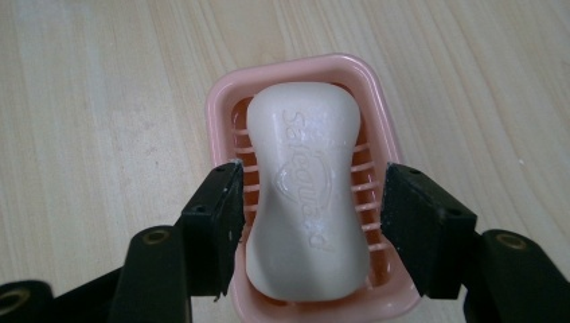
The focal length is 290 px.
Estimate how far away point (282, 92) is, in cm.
12.1
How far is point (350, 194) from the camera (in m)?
0.11
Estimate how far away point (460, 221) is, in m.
0.06
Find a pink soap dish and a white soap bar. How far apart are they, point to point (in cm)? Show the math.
Pink soap dish: at (386, 298), depth ~ 12.0 cm
White soap bar: at (307, 259), depth ~ 10.4 cm
Difference across the image ~ 4.0 cm
Depth difference = 12.0 - 10.4 = 1.6 cm
Distance = sqrt(difference across the image**2 + depth difference**2) = sqrt(4.0**2 + 1.6**2) = 4.3 cm
